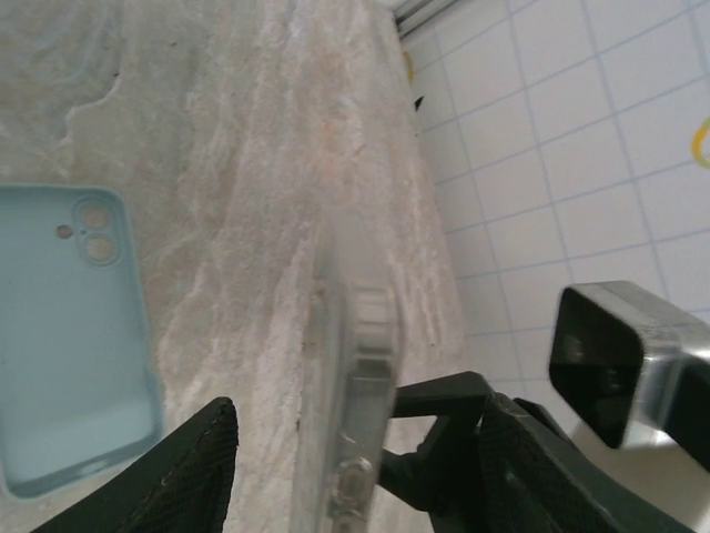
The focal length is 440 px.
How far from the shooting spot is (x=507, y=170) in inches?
21.55

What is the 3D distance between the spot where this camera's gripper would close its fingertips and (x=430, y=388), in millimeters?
93

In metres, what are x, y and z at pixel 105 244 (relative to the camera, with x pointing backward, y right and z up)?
(-0.246, -0.141, 0.014)

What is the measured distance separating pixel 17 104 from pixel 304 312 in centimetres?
21.8

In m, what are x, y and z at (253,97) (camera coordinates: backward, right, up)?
(-0.350, -0.081, 0.138)

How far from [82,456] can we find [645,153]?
21.52 inches

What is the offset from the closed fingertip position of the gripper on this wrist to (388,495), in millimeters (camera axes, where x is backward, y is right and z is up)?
(-278, 29, -163)

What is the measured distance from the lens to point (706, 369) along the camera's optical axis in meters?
0.112

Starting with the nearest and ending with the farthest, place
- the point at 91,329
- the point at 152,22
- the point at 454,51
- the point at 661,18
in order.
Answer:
the point at 91,329
the point at 152,22
the point at 661,18
the point at 454,51

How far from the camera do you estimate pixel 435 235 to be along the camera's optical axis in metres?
0.518

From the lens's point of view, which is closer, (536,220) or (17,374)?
(17,374)

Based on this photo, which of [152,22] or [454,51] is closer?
[152,22]

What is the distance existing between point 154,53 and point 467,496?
324mm

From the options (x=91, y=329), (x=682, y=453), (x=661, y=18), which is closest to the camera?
(x=682, y=453)

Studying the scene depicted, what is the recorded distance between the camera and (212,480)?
0.266 feet

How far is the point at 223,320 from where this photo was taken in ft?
0.954

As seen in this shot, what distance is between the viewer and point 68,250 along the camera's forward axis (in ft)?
0.758

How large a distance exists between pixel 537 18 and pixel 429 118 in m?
0.172

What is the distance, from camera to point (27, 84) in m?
0.233

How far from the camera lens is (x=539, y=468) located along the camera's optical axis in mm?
67

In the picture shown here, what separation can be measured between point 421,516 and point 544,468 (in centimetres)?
39.0

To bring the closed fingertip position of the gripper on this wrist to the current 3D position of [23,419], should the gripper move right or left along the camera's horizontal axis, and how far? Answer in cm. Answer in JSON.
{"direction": "left", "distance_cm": 15.8}

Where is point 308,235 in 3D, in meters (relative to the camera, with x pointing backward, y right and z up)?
(-0.365, -0.038, 0.027)

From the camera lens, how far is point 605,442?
0.448ft

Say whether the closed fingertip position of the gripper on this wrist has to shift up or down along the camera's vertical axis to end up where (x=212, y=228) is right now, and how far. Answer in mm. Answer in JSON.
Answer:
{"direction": "up", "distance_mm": 61}

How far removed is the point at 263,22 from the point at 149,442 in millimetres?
341
